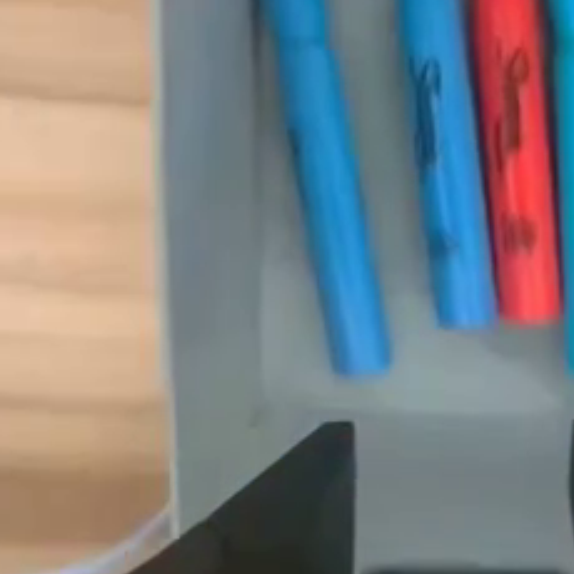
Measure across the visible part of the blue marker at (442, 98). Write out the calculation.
Physical size ≈ 1.7 cm
Endpoints: (409, 103), (473, 95)
Size in pixels = √((473 - 409)² + (103 - 95)²) = 64 px
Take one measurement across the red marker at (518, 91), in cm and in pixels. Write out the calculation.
Physical size ≈ 1.8 cm
Endpoints: (478, 96), (546, 89)
Size in pixels = √((546 - 478)² + (96 - 89)²) = 68 px
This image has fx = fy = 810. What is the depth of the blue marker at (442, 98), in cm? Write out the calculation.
Depth = focal length · physical size / size in pixels = 810 · 1.7 / 64 = 21.5 cm
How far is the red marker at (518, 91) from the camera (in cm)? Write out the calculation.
Depth = focal length · physical size / size in pixels = 810 · 1.8 / 68 = 21.4 cm
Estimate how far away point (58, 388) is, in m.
0.254
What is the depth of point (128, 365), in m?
0.252
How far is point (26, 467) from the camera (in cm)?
26.1
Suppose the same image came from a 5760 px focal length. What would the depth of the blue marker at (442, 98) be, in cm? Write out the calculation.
Depth = focal length · physical size / size in pixels = 5760 · 1.7 / 64 = 153.0 cm
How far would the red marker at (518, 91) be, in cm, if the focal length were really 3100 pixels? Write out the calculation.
Depth = focal length · physical size / size in pixels = 3100 · 1.8 / 68 = 82.1 cm
